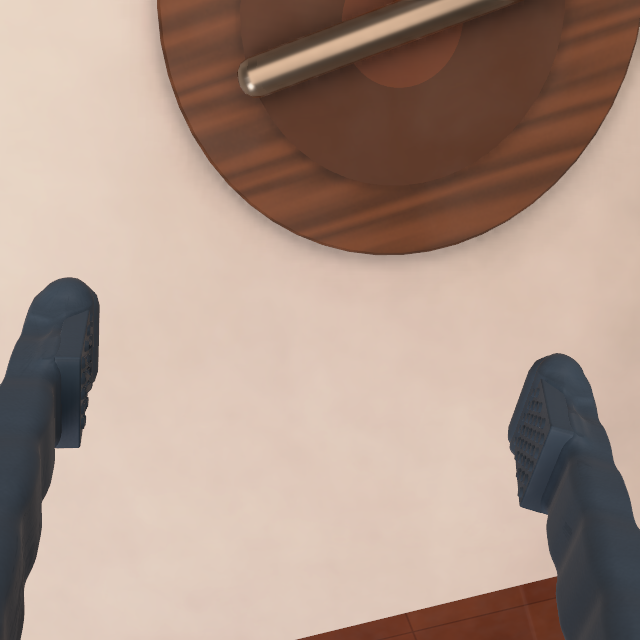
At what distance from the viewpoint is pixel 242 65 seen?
0.866 feet

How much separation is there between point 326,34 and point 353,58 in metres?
0.016

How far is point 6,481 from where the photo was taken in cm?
9.6

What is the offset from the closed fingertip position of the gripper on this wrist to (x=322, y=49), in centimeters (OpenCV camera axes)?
(0.3, -13.2, 8.2)

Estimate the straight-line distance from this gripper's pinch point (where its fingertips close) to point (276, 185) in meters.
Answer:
0.156

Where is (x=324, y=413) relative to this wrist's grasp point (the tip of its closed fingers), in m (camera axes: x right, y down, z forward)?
(0.005, 0.048, 0.207)

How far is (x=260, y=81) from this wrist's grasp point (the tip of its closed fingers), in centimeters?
15.1

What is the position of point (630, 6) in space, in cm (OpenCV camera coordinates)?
(14.5, -14.7, 27.3)

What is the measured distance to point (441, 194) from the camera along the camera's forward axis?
1.012 feet

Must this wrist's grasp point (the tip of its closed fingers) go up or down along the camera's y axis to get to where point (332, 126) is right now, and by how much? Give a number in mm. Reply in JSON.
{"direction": "up", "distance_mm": 108}

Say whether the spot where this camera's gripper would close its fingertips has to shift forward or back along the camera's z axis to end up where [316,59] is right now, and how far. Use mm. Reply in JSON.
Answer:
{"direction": "forward", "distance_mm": 84}

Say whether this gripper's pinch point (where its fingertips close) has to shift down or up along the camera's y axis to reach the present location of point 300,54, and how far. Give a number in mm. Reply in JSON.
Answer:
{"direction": "up", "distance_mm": 131}

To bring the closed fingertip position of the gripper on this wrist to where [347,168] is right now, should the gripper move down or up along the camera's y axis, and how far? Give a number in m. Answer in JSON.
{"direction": "up", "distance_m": 0.090}

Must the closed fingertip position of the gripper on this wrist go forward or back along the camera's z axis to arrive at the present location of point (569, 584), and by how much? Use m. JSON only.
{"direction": "back", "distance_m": 0.063}

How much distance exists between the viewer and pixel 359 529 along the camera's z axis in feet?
1.390

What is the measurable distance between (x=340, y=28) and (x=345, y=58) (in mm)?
12

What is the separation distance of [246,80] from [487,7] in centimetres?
11.0

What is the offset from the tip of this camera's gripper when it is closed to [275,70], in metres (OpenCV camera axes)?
(-0.018, -0.125, 0.085)

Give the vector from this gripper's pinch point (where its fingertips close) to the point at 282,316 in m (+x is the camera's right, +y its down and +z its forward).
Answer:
(-0.021, -0.015, 0.179)

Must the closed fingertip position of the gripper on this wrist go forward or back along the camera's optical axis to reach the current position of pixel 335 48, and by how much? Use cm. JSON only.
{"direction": "forward", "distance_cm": 8.2}
